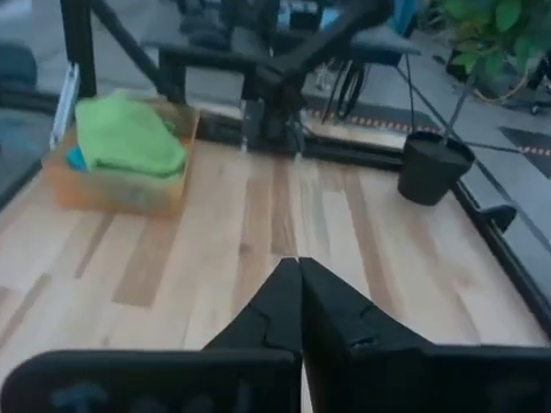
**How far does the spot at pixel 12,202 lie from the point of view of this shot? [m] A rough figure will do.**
~0.50 m

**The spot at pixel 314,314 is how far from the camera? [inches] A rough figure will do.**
~3 in

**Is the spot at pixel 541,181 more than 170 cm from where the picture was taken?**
Yes

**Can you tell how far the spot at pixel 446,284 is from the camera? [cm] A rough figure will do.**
~54 cm

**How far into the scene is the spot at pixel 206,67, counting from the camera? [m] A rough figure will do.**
~1.03 m

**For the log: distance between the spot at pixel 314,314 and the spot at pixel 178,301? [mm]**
~380 mm

